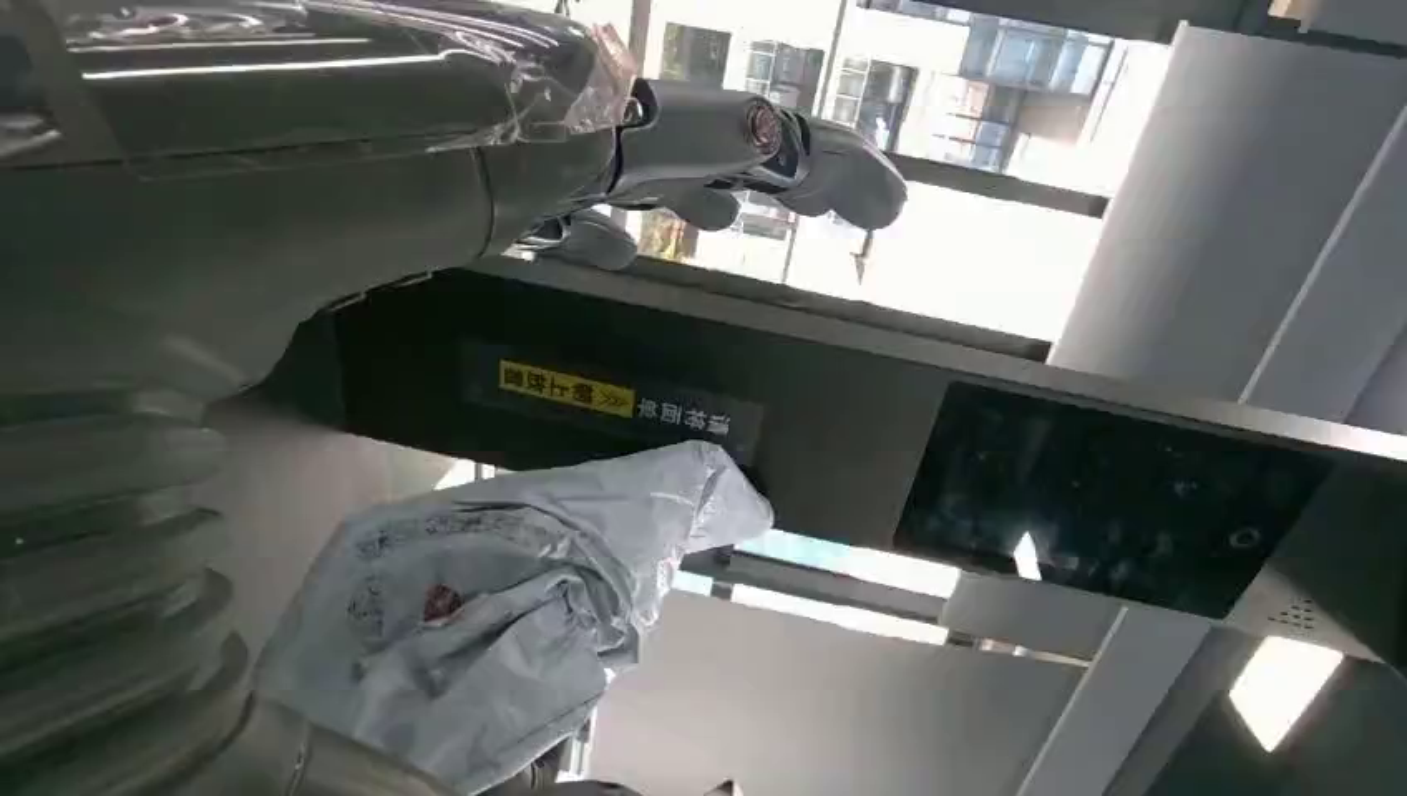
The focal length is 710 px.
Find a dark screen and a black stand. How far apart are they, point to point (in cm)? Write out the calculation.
Dark screen: pixel (1105, 499), depth: about 45.1 cm
Black stand: pixel (795, 417), depth: about 46.6 cm
Gap across the image: about 20.4 cm
Depth gap = 46.6 - 45.1 = 1.5 cm
Total distance = sqrt(gap across the image^2 + depth gap^2) = sqrt(20.4^2 + 1.5^2) = 20.5 cm
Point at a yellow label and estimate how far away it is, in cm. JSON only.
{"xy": [568, 387], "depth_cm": 48.3}
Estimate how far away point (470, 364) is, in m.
0.49
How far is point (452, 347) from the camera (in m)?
0.49
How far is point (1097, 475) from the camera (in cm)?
44.5
